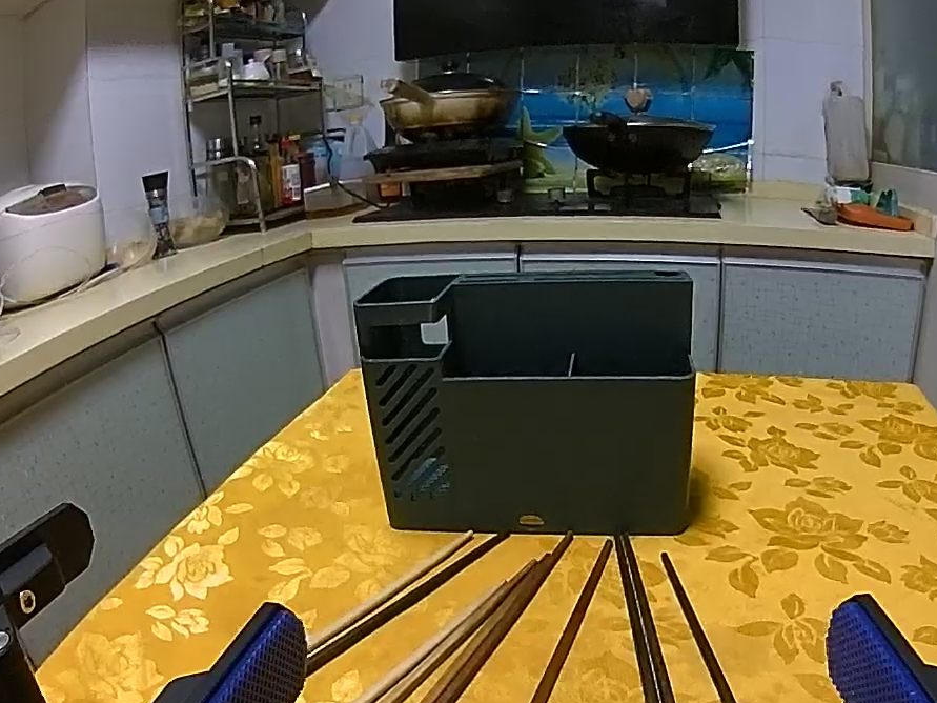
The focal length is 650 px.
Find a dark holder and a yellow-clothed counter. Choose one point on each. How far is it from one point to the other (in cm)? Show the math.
Dark holder: at (542, 424), depth ≈ 40.2 cm
Yellow-clothed counter: at (836, 477), depth ≈ 48.8 cm
Gap across the image ≈ 23.5 cm
Depth gap = 48.8 - 40.2 = 8.6 cm
Total distance = √(gap across the image² + depth gap²) = √(23.5² + 8.6²) = 25.0 cm
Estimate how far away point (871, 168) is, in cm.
136.1
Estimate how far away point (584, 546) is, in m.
0.425
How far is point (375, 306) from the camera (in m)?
0.377
